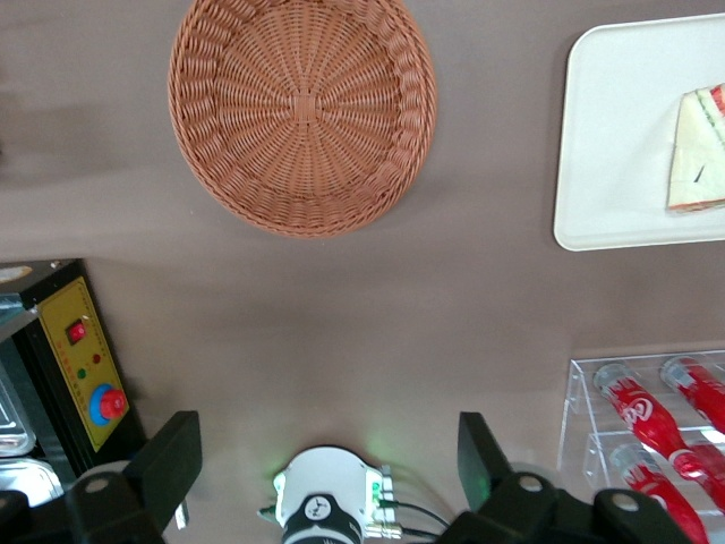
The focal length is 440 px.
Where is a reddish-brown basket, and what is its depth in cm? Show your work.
Location: (303, 99)
Edges: (172, 119), (434, 119)
Span in the image = 434 − 172 = 262 px
Real span ≈ 28.7 cm
Depth = focal length × real span / span in the image = 440 × 28.7 / 262 = 48.2 cm
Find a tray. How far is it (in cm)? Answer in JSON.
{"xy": [632, 70], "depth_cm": 50.5}
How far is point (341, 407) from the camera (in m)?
0.706
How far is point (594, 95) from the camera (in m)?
0.517
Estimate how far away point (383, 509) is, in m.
0.772
